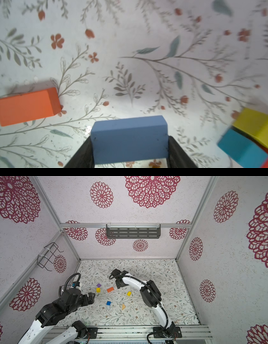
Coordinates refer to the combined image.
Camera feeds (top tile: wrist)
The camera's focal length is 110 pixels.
For the pale blue brick at x=129, y=130 and the point at x=190, y=43, which is farther from the camera?
That's the point at x=190, y=43.

Roughly how far is the point at x=190, y=43 from the pale blue brick at x=129, y=130 in the actual scene in centimeters? Roughly is fine.
Around 12 centimeters, point to point.

does the point at x=243, y=72 sit further than 10 centimeters away from the lens
Yes or no?
Yes

